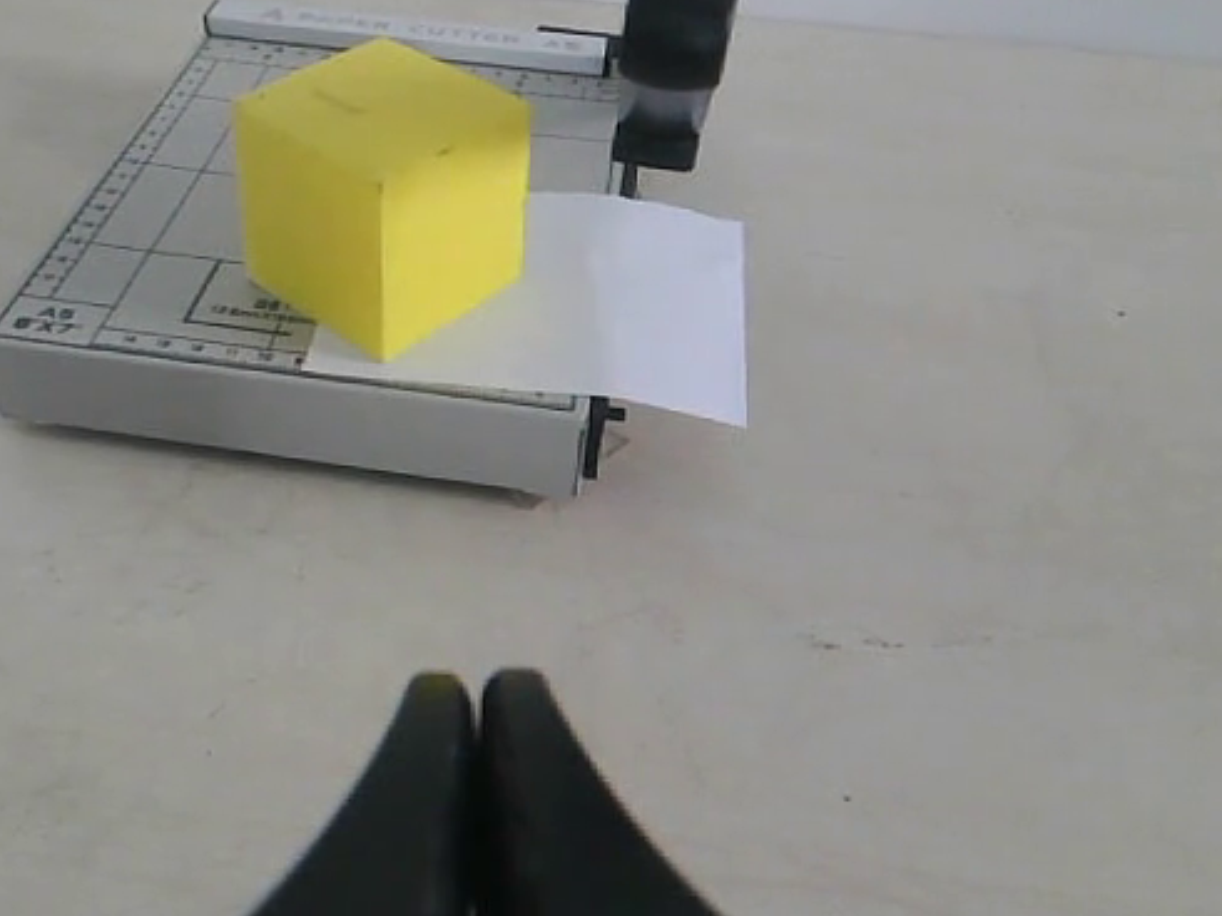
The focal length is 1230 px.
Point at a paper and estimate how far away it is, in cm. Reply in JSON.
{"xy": [625, 302], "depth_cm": 38.0}
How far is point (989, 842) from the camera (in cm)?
29.0
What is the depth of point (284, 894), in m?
0.08
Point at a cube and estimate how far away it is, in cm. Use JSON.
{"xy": [382, 160], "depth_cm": 32.2}
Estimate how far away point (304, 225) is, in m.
0.35
